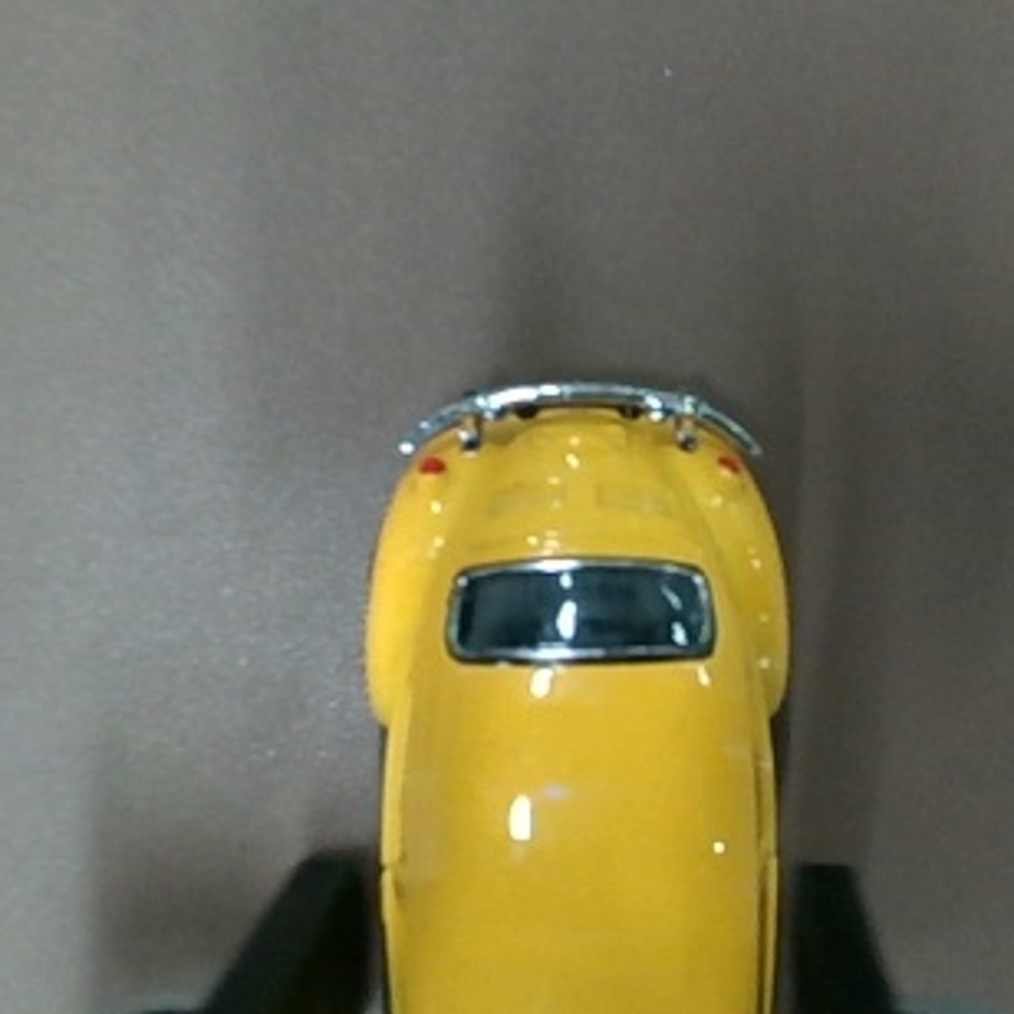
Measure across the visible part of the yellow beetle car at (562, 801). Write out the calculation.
True size ≈ 4.0 cm
Opposite edges: (383, 801), (775, 801)
Size in pixels = 775 − 383 = 392 px
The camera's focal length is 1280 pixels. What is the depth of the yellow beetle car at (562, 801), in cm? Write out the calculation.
Depth = focal length × true size ÷ size in pixels = 1280 × 4.0 ÷ 392 = 13.1 cm
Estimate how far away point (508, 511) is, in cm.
13.2
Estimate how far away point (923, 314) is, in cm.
16.4
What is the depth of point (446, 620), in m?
0.129
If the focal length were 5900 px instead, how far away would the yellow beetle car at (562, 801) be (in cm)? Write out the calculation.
Depth = focal length × true size ÷ size in pixels = 5900 × 4.0 ÷ 392 = 60.2 cm
